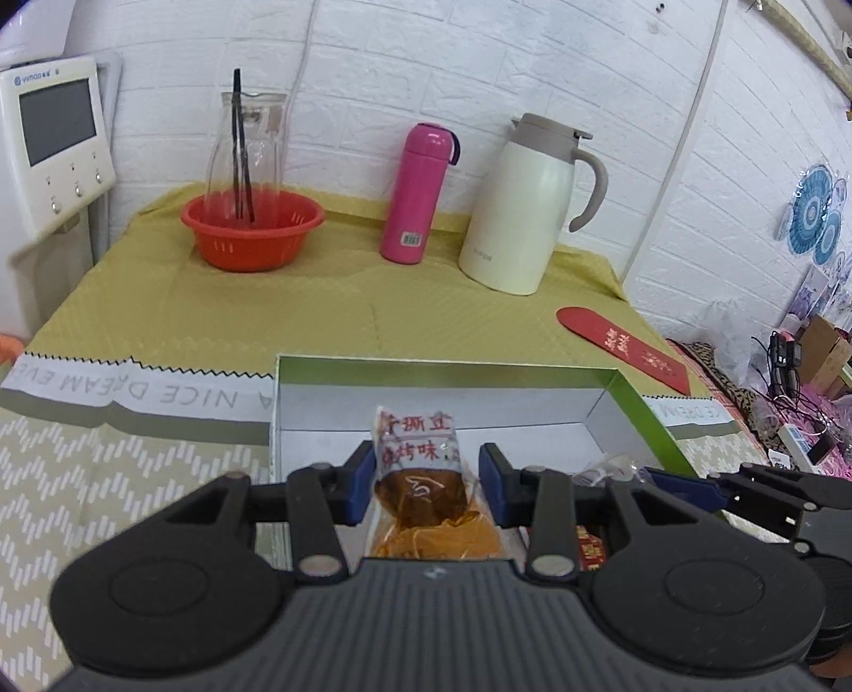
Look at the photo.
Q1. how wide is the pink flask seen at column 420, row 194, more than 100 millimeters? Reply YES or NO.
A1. NO.

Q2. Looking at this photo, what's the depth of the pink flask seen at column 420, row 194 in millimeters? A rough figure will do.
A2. 493 millimeters.

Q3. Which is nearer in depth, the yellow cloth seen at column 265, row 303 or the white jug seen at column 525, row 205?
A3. The yellow cloth.

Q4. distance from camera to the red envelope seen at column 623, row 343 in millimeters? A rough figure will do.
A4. 531 millimeters.

